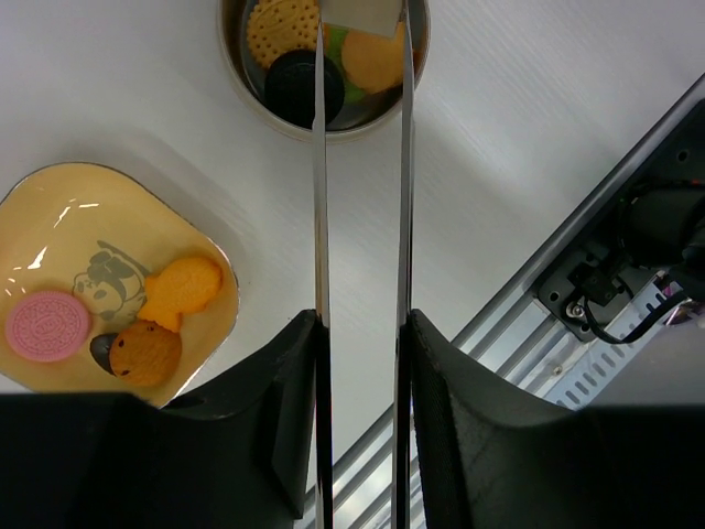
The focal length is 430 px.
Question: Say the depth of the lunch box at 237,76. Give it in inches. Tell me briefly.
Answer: About 8.7 inches.

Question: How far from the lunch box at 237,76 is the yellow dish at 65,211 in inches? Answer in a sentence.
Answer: My estimate is 5.6 inches.

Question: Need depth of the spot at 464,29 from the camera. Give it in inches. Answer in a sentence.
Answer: That's 11.2 inches.

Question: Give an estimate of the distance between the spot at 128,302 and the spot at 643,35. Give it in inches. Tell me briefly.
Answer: roughly 16.0 inches

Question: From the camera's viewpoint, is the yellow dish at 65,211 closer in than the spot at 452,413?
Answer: No.

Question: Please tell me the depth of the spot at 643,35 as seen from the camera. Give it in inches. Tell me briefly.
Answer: 11.9 inches or so.

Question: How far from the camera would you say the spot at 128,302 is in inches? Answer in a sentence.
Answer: I'd estimate 11.4 inches.

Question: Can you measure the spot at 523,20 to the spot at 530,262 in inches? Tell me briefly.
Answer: Straight line: 6.7 inches.

